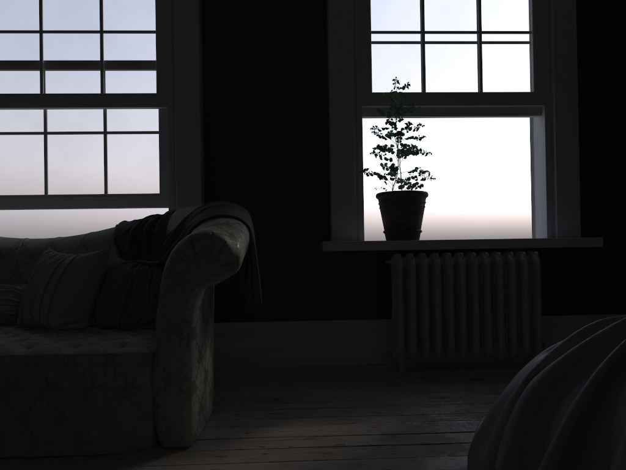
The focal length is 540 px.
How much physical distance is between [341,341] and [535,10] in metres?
2.85

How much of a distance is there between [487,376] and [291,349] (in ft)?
4.54

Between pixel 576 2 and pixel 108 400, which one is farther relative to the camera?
pixel 576 2

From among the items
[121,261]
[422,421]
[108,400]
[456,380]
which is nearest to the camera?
[108,400]

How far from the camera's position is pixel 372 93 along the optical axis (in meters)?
3.97

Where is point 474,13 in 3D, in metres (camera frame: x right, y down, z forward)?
(1.20, -1.73, 4.04)

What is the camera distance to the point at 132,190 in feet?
13.0

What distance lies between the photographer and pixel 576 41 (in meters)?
4.01

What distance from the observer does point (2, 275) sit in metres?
3.26

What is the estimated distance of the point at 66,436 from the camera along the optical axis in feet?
7.51

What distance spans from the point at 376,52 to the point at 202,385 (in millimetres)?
2731

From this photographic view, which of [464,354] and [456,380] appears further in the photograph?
[464,354]

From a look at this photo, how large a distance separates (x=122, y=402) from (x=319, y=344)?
1.90 meters

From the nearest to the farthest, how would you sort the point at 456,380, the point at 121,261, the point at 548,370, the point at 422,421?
the point at 548,370, the point at 422,421, the point at 121,261, the point at 456,380

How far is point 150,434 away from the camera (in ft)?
7.70

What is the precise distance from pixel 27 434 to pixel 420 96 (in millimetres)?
3231

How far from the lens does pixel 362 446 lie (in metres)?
2.35

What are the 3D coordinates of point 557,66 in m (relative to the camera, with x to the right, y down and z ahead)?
(1.81, -1.32, 4.00)

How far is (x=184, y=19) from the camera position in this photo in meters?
3.89

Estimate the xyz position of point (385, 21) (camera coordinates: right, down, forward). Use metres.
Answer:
(0.54, -1.66, 4.00)

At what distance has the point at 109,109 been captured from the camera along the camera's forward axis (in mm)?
3937

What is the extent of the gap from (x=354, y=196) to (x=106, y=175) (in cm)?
182

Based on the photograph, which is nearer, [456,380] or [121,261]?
[121,261]
